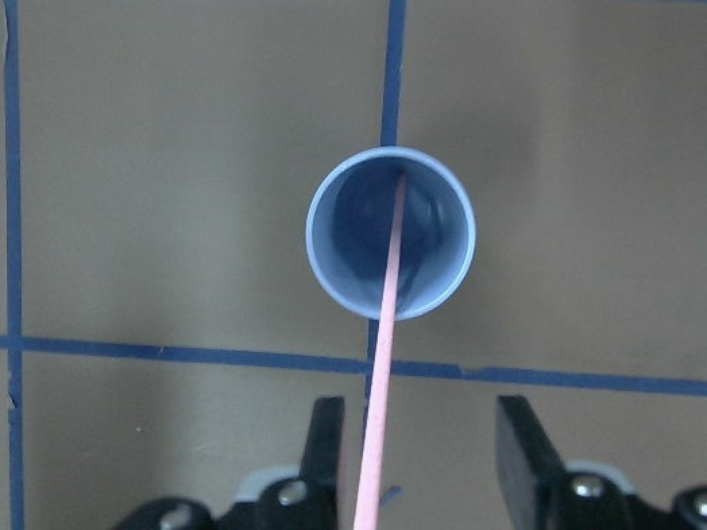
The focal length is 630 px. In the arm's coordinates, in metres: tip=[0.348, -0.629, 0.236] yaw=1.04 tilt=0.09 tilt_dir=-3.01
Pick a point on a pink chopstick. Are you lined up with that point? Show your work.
Pink chopstick: pixel (391, 275)
Going straight down, the gripper lands at: (416, 318)
Error right in the image ~ -0.012 m
Error up in the image ~ 0.017 m
Image right, in the arm's axes = (cos(yaw), sin(yaw)) = (cos(1.04), sin(1.04)) = (0.506, 0.862)
Image up, in the arm's axes = (-sin(yaw), cos(yaw)) = (-0.862, 0.506)
Move = error right * image right + error up * image up = -0.012 * (0.506, 0.862) + 0.017 * (-0.862, 0.506) = (-0.021, -0.002) m
Target = tip + move = (0.348, -0.629) + (-0.021, -0.002) = (0.327, -0.631) m
Length of the move = sqrt((-0.021)**2 + (-0.002)**2) = 0.021 m
Lined up (within 0.02 m)? 0.021 >= 0.02, so no
